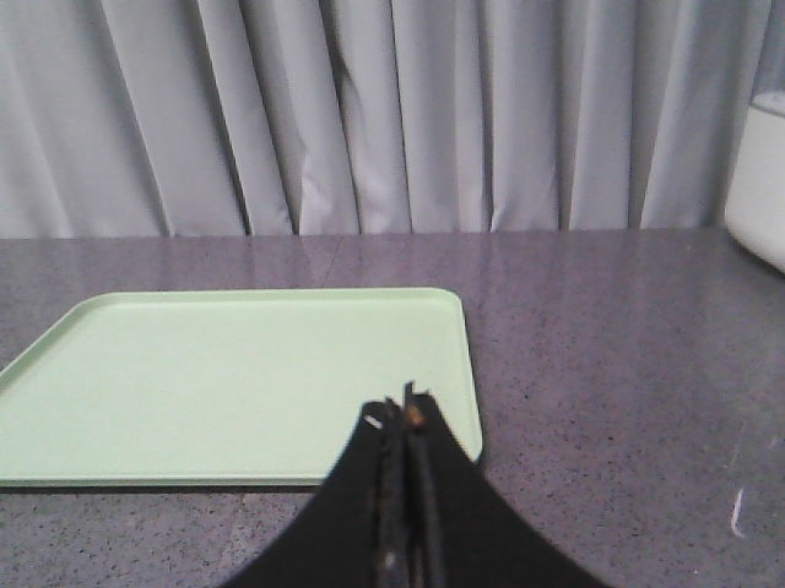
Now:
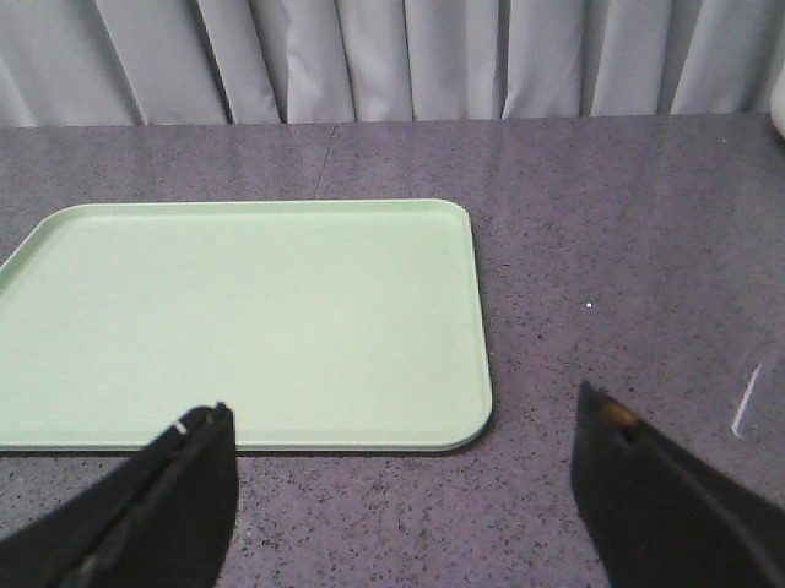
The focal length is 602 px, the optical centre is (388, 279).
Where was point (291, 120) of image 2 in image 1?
[302, 232]
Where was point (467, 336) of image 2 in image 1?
[460, 395]
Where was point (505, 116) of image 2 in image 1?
[493, 229]
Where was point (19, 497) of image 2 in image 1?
[41, 527]
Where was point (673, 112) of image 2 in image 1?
[643, 226]
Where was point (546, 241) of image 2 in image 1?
[531, 323]
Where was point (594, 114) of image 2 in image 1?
[572, 228]
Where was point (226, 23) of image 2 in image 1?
[251, 150]
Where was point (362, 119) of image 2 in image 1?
[366, 231]
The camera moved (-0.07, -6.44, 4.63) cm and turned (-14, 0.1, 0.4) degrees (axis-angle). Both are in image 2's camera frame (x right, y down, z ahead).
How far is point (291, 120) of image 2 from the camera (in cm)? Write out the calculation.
Same point in image 1: (302, 232)
Lens distortion: small
Corrected for the turn = (302, 232) rotated by (14, -0.1, -0.4) degrees = (296, 79)
Shift in y = 79 - 120 = -41 px
Pixels from centre = 79 - 279 = -200 px
Depth = (focal length * move down - pixels from centre * move ahead) / shift = (602 * (-6.44) - (-200) * 4.63) / (-41) = (-3876.88 - (-926)) / (-41) = -2950.88 / (-41) = 72.0 cm
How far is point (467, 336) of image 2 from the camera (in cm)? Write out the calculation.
Same point in image 1: (460, 395)
Lens distortion: small
Corrected for the turn = (460, 395) rotated by (14, -0.1, -0.4) degrees = (458, 246)
Shift in y = 246 - 336 = -90 px
Pixels from centre = 246 - 279 = -33 px
Depth = (focal length * move down - pixels from centre * move ahead) / shift = (602 * (-6.44) - (-33) * 4.63) / (-90) = (-3876.88 - (-152.79)) / (-90) = -3724.09 / (-90) = 41.4 cm
